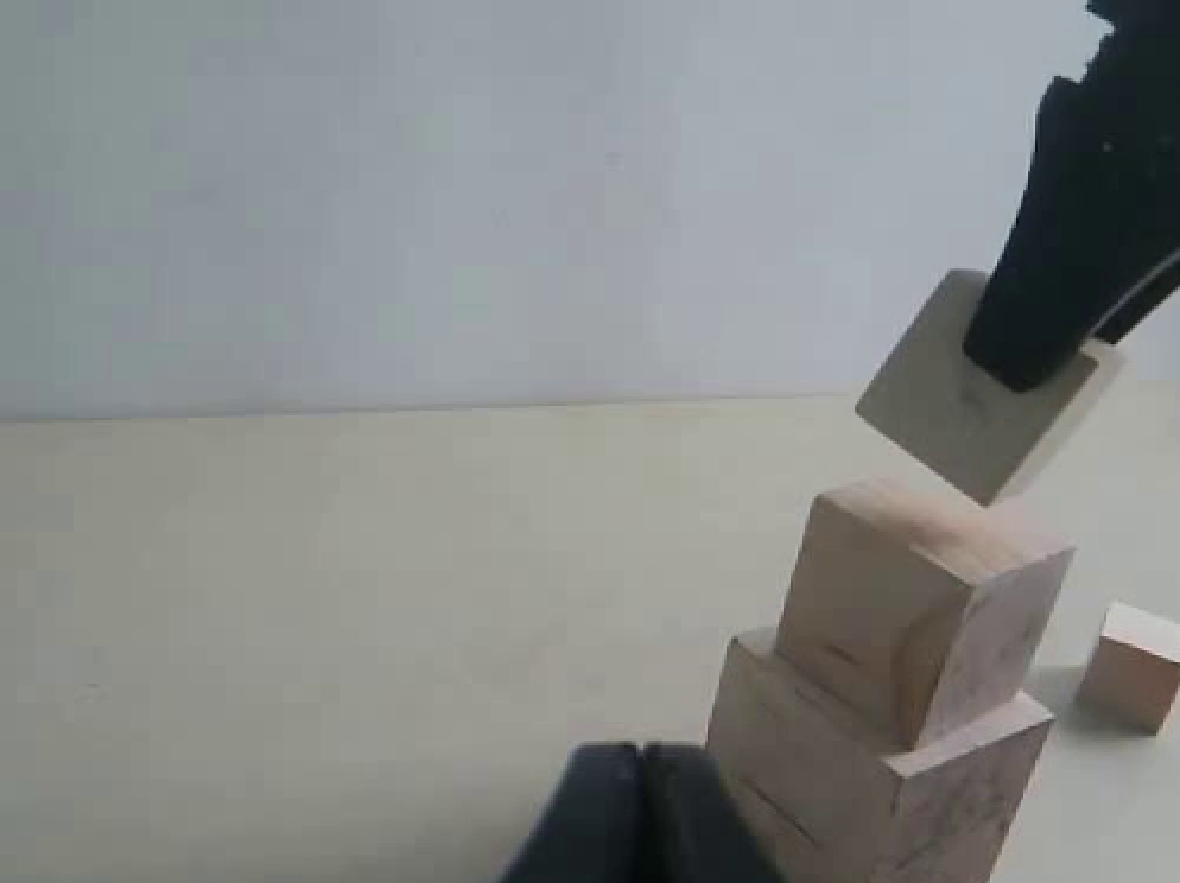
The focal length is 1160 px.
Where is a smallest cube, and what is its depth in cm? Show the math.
Pixel: (1143, 658)
Edge pixels: (1119, 717), (1156, 616)
Apparent size = √((1156 - 1119)² + (717 - 616)²) = 108 px
Real size ≈ 5.0 cm
Depth = focal length × real size / apparent size = 1160 × 5.0 / 108 = 53.7 cm
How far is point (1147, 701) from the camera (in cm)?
52.8
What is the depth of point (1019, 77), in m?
0.838
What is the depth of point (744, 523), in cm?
67.1
